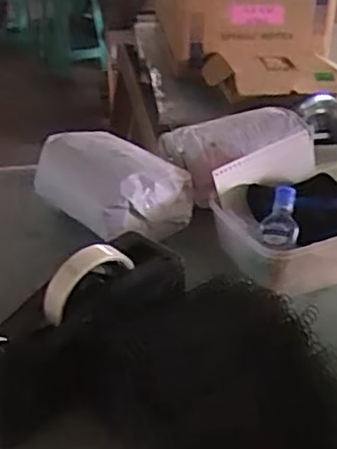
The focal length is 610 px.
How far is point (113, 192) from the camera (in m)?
0.720
